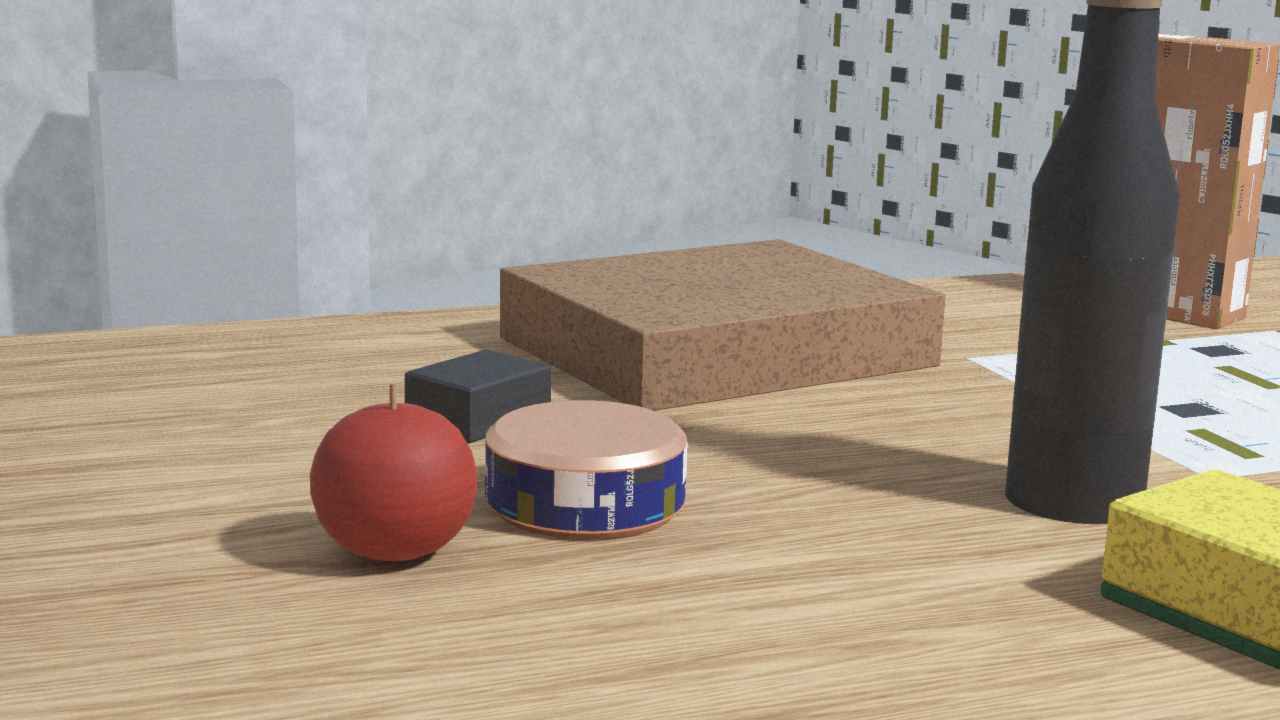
Input: Is it the case that the can near <585, 469> lies farther from the camera than the block near <478, 389>? Answer yes or no.
Output: No.
Input: Is it the case that the bottle near <1096, 282> lies farther from the camera than the spot at <486, 295>? Answer yes or no.
Output: No.
Input: Is it the case that the spot at <585, 508> lies farther from the camera than the box near <718, 321>? Answer yes or no.
Output: No.
Input: Is it the case that the spot at <364, 149> lies farther from the camera than the spot at <1192, 31>? Answer yes or no.
Output: No.
Input: Is it the case that the spot at <149, 166> lies farther from the camera than the spot at <778, 441>? Answer yes or no.
Output: Yes.
Input: Tell me the distance from the viewpoint to the spot at <1042, 498>. Answer in m.
Output: 0.750
Input: How far is it from the bottle near <1096, 282> over to the can near <585, 469> (m)?
Output: 0.222
